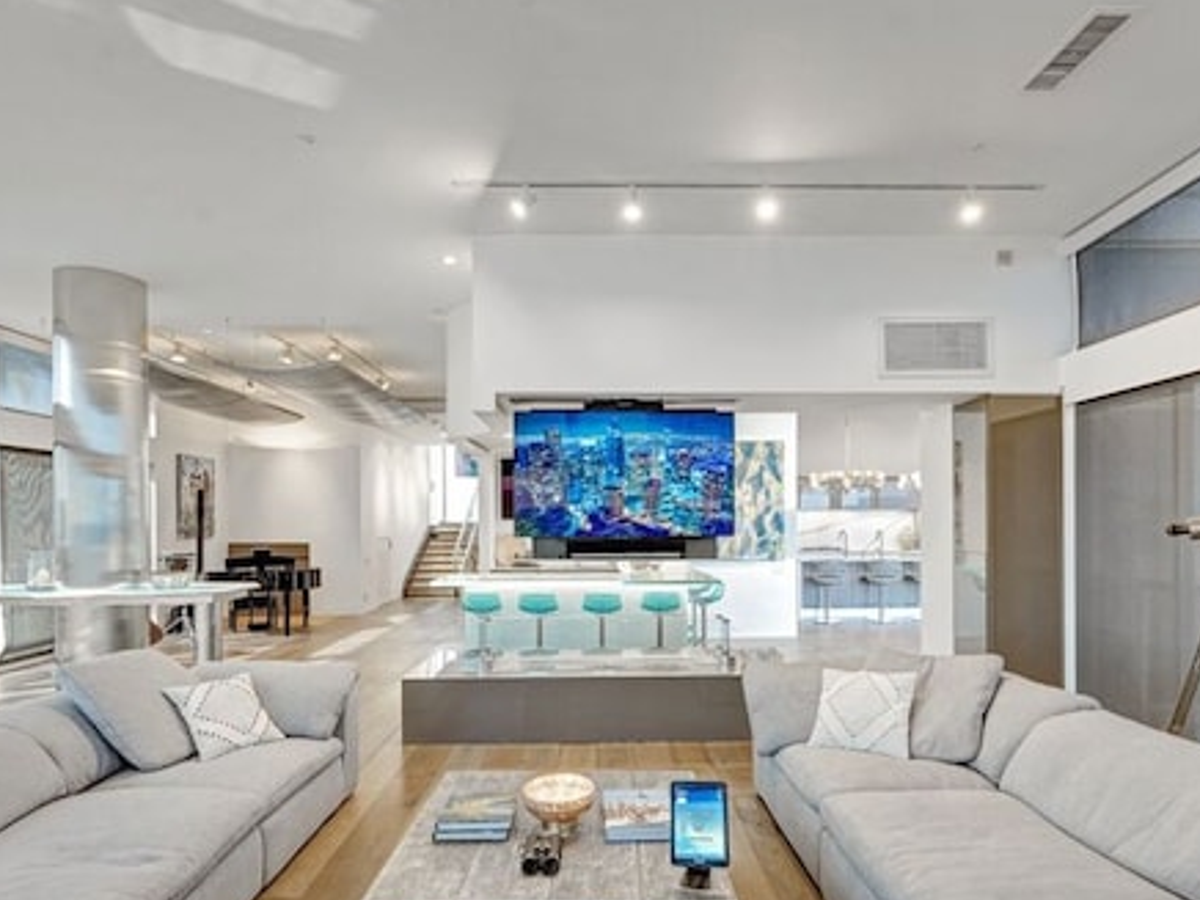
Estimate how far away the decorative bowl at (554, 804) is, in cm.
293.9
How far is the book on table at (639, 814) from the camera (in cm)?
305.3
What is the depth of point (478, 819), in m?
2.99
